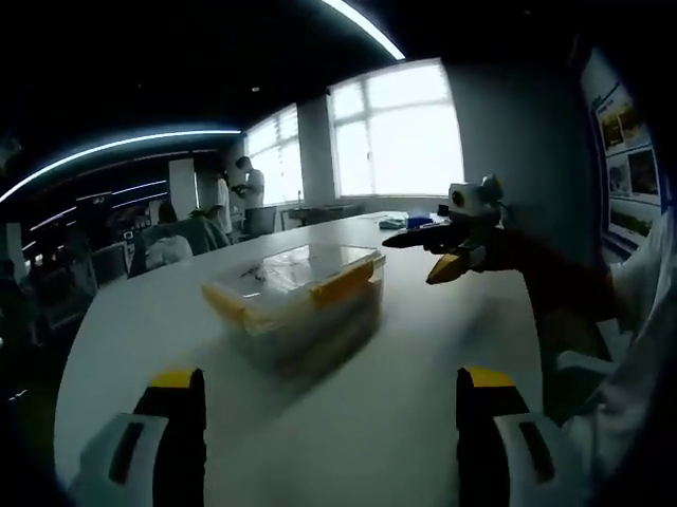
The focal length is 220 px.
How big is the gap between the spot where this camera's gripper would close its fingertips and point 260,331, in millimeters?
95

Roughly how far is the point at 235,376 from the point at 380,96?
3199 mm

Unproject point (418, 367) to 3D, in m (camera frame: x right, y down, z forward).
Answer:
(0.091, 0.109, 0.218)

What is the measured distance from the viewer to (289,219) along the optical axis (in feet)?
12.258

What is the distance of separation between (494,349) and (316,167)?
348.5cm

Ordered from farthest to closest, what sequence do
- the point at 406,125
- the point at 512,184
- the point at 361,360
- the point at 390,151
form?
the point at 390,151
the point at 406,125
the point at 512,184
the point at 361,360

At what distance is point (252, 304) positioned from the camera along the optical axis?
0.202 m

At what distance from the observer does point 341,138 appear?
2865mm

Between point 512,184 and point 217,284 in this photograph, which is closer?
point 217,284

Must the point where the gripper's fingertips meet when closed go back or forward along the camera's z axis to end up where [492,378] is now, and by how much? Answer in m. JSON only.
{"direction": "back", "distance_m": 0.053}

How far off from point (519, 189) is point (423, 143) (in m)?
1.210

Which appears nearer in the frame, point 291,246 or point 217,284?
point 217,284

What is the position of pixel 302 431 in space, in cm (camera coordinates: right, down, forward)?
(-2.9, 14.2, 15.5)

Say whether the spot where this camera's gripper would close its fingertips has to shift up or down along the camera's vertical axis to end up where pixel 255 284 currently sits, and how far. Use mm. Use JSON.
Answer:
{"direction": "up", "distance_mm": 31}

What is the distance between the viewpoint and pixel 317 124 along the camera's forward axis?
116.81 inches

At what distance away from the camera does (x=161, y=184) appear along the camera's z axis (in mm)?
4280

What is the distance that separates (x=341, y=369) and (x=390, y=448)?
111 mm

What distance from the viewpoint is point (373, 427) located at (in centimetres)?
15.5

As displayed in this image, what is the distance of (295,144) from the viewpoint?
3424mm

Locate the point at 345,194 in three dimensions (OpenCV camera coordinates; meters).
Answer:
(0.139, -1.056, 3.129)

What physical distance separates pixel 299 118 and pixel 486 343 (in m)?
4.018

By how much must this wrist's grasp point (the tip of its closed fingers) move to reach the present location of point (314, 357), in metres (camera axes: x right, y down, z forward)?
(-0.023, 0.057, 0.130)

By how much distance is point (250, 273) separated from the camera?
0.289 meters

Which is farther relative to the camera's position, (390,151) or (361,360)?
(390,151)

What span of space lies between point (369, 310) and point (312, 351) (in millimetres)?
125

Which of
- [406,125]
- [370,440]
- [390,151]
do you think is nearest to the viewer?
[370,440]

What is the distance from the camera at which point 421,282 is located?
16.98 inches
